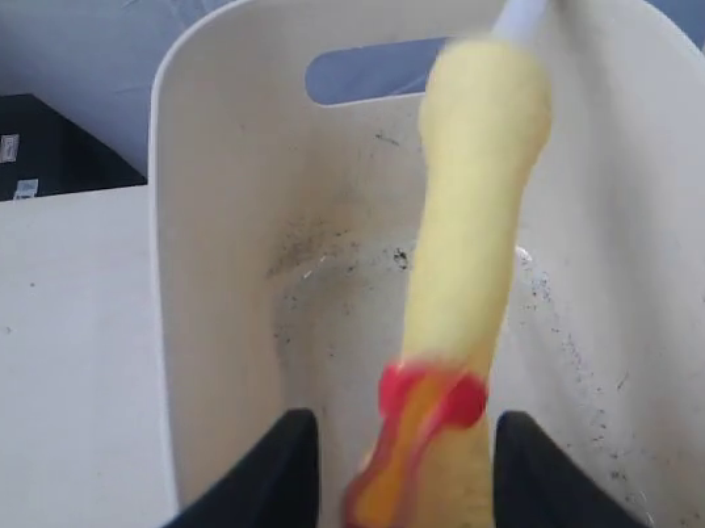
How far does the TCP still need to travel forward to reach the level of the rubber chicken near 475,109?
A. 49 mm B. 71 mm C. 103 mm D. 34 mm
A
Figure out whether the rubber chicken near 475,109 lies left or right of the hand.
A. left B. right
B
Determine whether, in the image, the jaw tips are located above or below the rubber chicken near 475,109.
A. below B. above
A
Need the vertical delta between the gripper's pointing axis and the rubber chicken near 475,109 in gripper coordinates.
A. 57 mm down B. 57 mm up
B
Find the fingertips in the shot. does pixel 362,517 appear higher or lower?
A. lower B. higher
A
